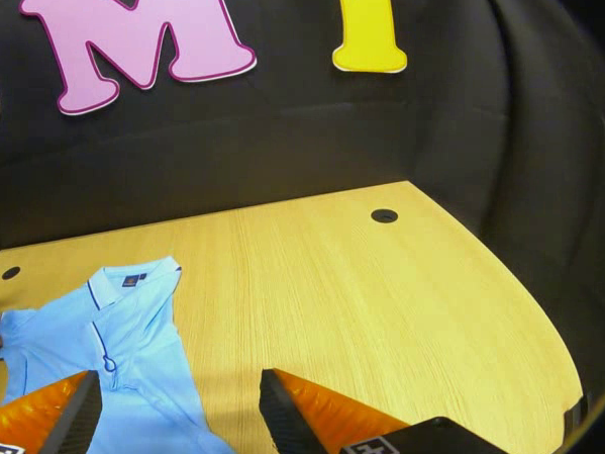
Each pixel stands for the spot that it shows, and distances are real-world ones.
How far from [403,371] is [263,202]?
1.609 feet

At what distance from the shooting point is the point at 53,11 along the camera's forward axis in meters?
0.302

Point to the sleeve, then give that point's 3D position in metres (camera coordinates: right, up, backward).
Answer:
(22,333), at (-0.424, -0.201, -0.346)

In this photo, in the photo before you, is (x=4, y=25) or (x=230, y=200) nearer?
(x=4, y=25)

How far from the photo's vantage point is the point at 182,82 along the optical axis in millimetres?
474

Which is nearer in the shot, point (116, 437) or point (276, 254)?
point (116, 437)

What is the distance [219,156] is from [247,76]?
0.183 metres

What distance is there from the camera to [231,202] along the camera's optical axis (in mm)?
673

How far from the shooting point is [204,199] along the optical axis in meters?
0.647

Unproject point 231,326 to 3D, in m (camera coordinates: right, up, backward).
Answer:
(-0.083, -0.142, -0.387)

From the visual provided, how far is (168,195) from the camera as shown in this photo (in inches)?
24.21

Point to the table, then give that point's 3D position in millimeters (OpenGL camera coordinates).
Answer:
(386, 316), at (113, -121, -389)

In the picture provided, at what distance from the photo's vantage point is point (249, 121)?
1.847ft

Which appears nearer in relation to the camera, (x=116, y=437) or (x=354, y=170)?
(x=116, y=437)

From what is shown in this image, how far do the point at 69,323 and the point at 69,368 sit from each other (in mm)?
110

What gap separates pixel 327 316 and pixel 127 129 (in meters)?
0.478

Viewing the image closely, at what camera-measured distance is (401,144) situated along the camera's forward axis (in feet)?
2.261

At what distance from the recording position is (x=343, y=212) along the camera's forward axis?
0.644 m

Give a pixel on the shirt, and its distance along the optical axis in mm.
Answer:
(133, 409), 260 mm

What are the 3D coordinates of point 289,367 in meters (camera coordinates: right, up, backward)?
(-0.003, -0.170, -0.326)
